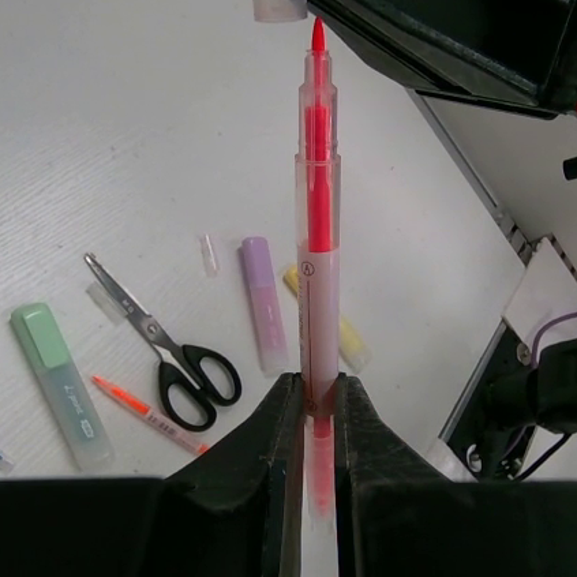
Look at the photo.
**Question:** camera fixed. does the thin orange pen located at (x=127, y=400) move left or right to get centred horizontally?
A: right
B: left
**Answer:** A

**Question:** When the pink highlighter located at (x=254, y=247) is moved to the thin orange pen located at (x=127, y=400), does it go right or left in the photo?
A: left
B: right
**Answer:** A

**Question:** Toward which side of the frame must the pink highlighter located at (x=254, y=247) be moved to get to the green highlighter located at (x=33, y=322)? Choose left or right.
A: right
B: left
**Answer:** B

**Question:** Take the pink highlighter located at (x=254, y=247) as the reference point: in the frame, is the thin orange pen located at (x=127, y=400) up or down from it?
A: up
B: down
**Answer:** B

